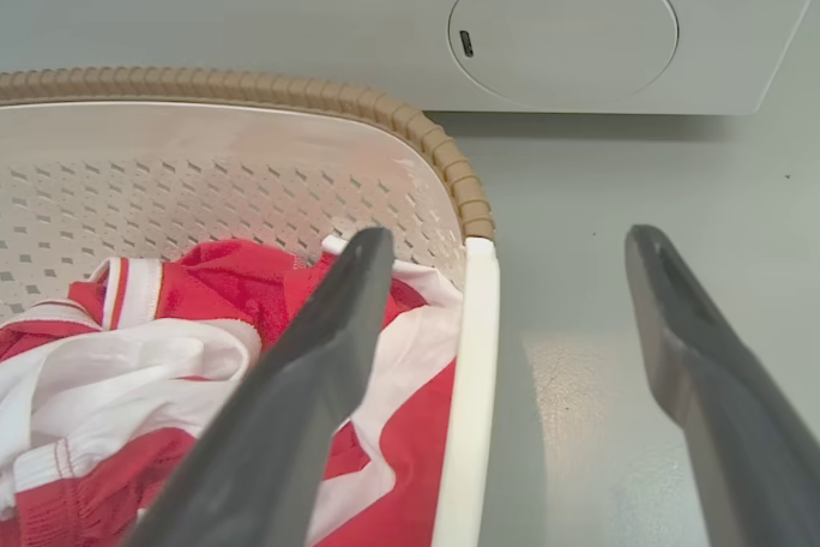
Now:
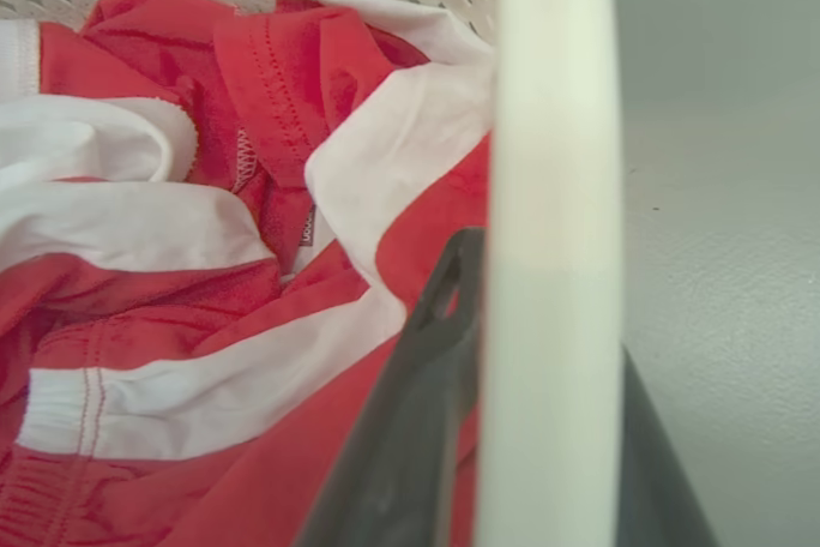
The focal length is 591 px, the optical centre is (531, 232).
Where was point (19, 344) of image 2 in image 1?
[129, 491]
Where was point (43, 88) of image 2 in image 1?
[160, 308]
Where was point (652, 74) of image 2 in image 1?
[569, 310]
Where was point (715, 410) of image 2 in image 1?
out of view
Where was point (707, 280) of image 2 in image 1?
[604, 454]
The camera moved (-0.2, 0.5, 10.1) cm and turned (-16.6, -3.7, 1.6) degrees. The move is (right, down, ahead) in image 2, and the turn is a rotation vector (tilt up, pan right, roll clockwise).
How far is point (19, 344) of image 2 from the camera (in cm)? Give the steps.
Same point in image 1: (129, 491)
Lens distortion: too large to triangulate
Estimated depth ≈ 15.7 cm
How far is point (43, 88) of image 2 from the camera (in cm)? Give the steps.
Same point in image 1: (160, 308)
Lens distortion: too large to triangulate
Estimated depth ≈ 18.0 cm
